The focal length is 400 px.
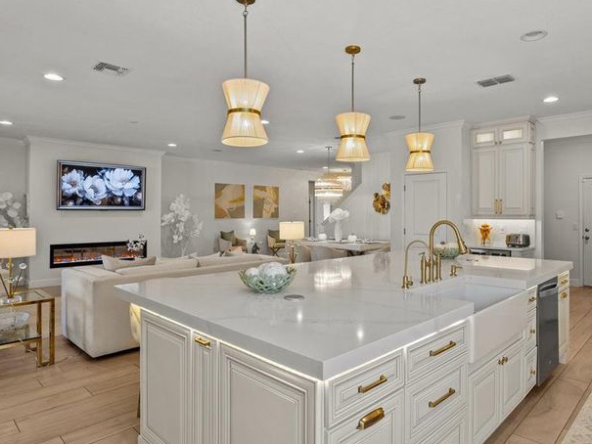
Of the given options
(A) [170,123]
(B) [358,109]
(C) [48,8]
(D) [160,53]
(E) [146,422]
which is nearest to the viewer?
(E) [146,422]

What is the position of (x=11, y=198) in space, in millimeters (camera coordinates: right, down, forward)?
(-5046, -432, 7700)

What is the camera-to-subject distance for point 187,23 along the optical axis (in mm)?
2873

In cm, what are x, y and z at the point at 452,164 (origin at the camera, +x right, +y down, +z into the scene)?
(234, -85, 580)

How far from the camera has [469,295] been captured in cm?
285

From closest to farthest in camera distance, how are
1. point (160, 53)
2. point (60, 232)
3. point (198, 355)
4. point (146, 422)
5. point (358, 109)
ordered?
point (198, 355) → point (146, 422) → point (160, 53) → point (358, 109) → point (60, 232)

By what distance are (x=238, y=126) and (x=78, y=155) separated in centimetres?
696

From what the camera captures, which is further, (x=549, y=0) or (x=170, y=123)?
(x=170, y=123)

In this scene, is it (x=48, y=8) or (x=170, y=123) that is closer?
(x=48, y=8)

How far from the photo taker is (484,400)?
209 cm

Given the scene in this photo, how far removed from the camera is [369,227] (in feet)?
26.8

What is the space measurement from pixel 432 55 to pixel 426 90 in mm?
1005

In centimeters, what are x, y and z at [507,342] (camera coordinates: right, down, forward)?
(128, 73, 232)

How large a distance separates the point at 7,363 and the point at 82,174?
4930 millimetres

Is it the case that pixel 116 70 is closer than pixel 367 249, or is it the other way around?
pixel 116 70

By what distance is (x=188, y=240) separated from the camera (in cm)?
1007

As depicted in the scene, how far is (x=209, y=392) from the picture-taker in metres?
1.74

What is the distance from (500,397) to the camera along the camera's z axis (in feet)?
7.42

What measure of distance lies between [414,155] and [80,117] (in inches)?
186

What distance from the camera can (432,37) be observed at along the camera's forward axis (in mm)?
2940

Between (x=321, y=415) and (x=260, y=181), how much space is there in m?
10.4

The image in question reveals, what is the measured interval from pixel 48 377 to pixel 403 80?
4133mm

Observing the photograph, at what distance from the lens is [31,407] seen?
3009 mm
